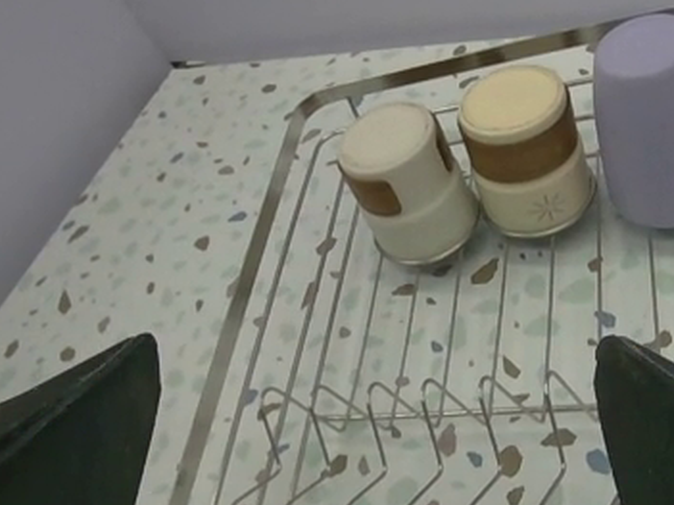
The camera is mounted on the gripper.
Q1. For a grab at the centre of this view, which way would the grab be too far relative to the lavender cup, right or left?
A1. Left.

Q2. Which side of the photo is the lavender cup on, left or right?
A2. Right.

